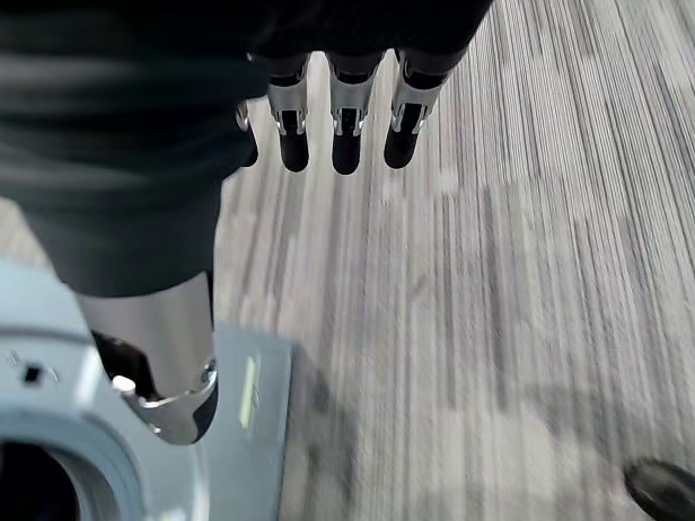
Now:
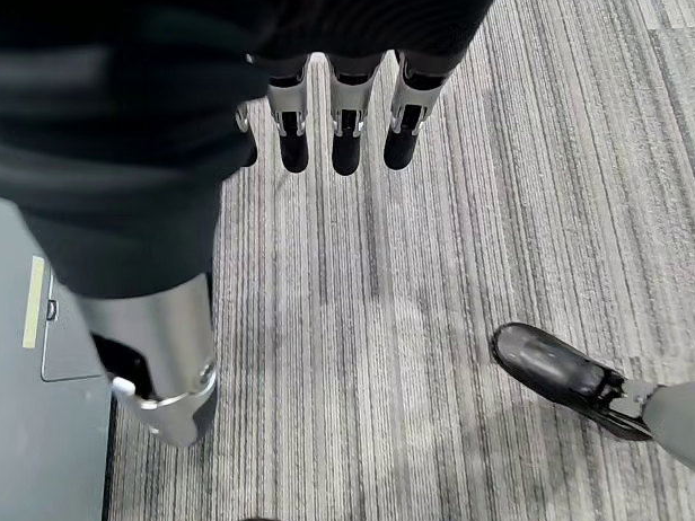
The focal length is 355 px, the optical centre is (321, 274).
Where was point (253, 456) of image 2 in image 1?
out of view
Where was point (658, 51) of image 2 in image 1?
out of view
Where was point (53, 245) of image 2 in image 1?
on the gripper
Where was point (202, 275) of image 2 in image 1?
on the gripper
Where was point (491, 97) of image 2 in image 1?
[635, 236]
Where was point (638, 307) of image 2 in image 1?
out of view
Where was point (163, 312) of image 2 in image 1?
on the gripper
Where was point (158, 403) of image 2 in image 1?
on the gripper
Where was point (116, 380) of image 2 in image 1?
on the gripper
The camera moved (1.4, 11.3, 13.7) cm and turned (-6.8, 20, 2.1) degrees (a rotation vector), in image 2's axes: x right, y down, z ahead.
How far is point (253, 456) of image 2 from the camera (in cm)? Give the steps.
Same point in image 1: out of view, so can't triangulate
Estimated depth ≈ 43.1 cm
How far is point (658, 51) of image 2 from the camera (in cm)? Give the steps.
Same point in image 1: out of view, so can't triangulate
Estimated depth ≈ 50.0 cm
